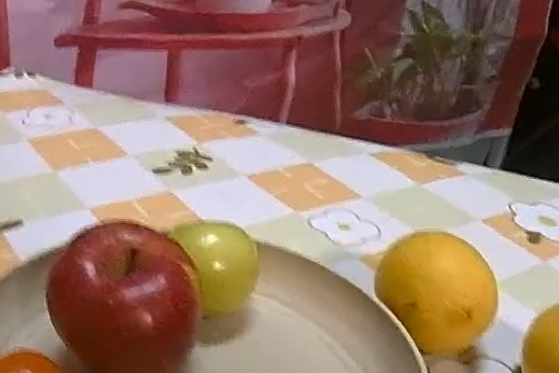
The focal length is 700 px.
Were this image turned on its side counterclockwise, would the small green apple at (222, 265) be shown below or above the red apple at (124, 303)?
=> Above
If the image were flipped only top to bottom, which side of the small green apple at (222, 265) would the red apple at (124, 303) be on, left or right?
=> Left
